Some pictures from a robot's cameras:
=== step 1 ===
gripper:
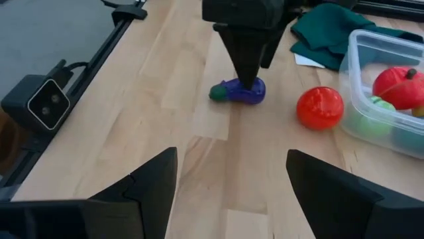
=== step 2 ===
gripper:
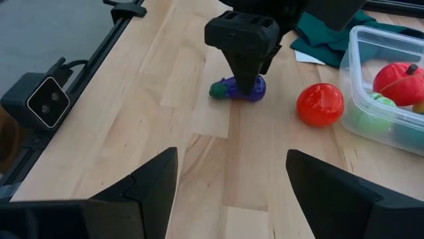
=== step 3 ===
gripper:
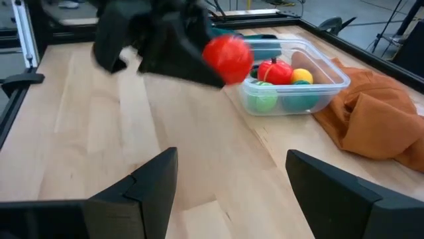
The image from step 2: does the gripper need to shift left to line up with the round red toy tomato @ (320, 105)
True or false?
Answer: false
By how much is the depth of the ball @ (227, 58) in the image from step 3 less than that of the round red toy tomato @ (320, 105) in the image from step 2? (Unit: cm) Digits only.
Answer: 4.9
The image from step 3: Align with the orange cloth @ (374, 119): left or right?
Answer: right
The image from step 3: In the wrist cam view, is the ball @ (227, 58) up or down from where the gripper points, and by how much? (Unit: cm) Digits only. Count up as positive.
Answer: 4.0
